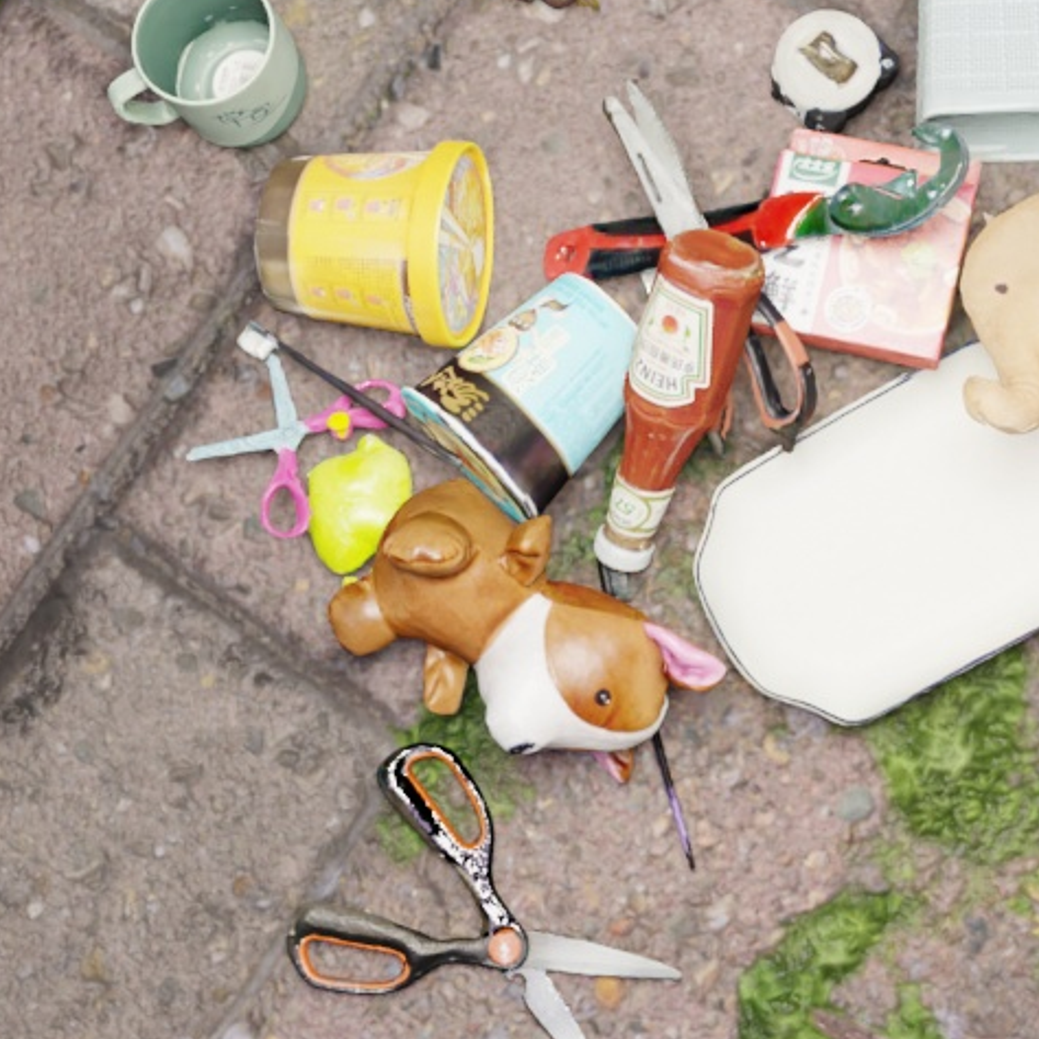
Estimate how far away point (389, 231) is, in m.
1.113
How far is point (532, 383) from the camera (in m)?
1.098
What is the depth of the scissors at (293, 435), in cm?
118.2
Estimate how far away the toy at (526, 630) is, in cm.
111.1
